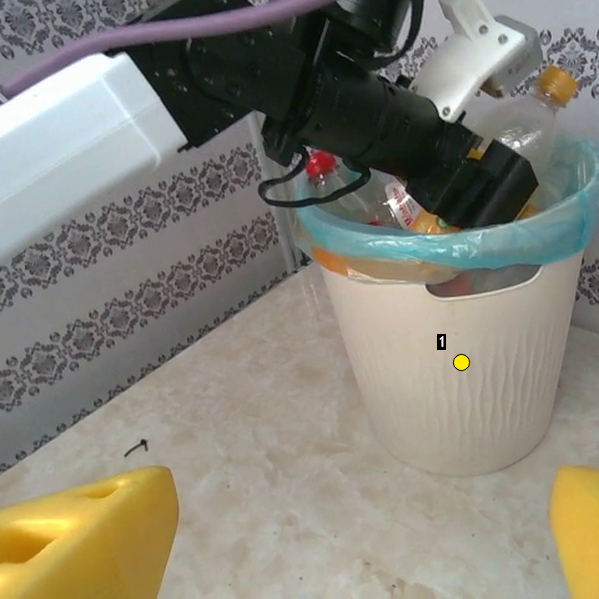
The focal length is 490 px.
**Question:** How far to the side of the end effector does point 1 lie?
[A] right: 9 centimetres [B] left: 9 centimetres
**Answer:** [A]

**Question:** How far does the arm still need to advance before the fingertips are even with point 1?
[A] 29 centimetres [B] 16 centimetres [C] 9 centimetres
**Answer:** [A]

